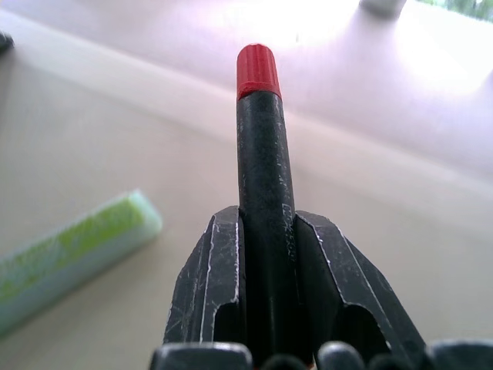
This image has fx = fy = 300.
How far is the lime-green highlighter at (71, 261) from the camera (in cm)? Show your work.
Actual size: about 2.6 cm
Opposite edges: (53, 232), (83, 280)
Size in pixels = sqrt((83 - 53)^2 + (280 - 232)^2) = 57 px
Depth = focal length * actual size / size in pixels = 300 * 2.6 / 57 = 13.7 cm
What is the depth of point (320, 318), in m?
0.063
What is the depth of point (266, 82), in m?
0.114
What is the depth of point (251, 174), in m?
0.094
